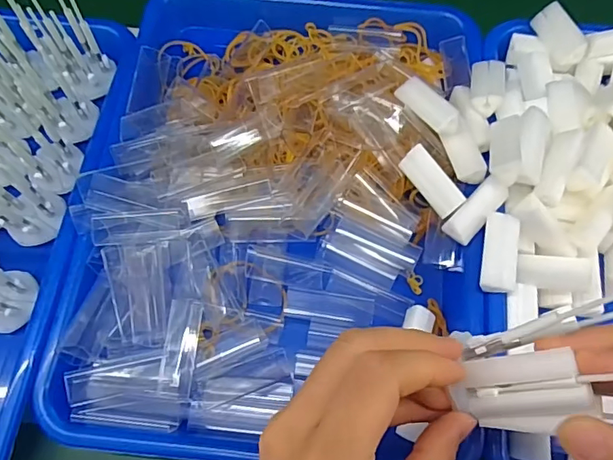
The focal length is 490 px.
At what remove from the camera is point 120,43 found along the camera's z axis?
373 millimetres

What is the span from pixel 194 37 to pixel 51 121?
0.127 metres

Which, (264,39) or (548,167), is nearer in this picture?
(548,167)

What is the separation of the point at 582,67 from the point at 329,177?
0.203 m

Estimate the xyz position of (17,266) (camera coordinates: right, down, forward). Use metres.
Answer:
(-0.189, 0.024, 0.321)

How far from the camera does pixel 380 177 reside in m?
0.330

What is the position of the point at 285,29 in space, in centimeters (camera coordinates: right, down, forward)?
(-1.6, -15.5, 39.5)

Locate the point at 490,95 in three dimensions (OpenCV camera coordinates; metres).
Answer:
(0.115, -0.083, 0.312)

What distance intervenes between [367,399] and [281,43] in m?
0.306

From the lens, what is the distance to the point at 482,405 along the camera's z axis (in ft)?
0.639

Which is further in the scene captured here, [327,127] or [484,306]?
[327,127]

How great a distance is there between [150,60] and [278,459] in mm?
299

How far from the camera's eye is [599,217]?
286 millimetres

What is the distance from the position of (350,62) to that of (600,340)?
0.246 metres

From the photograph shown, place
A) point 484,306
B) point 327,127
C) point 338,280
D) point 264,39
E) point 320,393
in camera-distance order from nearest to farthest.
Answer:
point 320,393 < point 484,306 < point 338,280 < point 327,127 < point 264,39

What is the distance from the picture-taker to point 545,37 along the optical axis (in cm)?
35.6

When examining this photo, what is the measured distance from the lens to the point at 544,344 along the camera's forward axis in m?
0.185

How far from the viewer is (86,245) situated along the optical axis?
0.299 metres

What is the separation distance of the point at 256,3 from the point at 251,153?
0.132 m

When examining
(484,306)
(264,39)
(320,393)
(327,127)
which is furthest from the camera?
(264,39)

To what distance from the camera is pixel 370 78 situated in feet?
1.159

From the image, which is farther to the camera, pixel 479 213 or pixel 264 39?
pixel 264 39

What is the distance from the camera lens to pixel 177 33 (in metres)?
0.389
